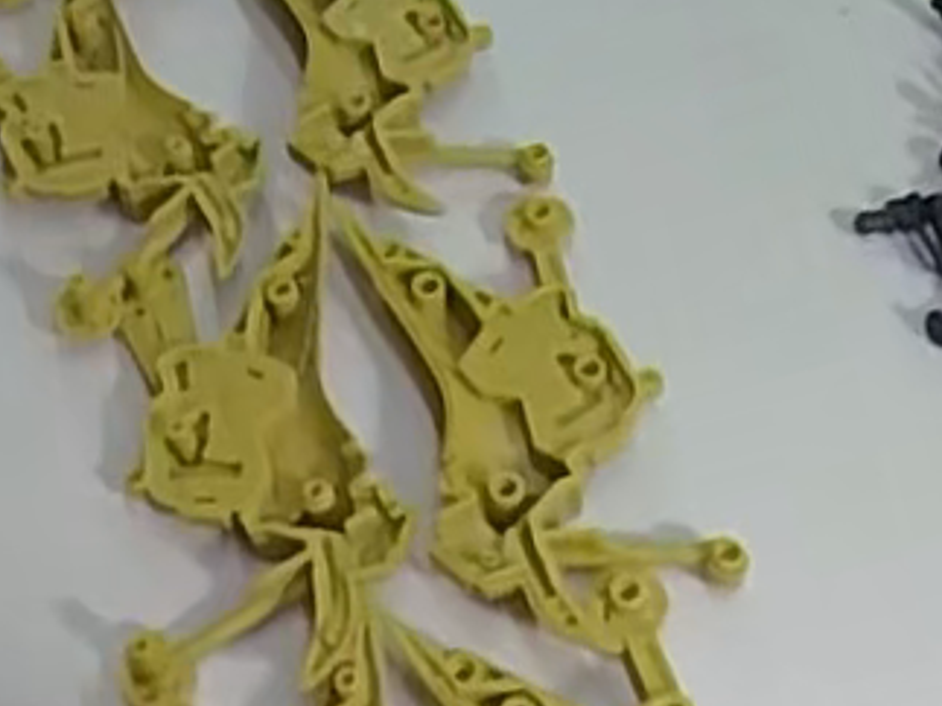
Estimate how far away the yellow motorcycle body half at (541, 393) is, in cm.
33.5
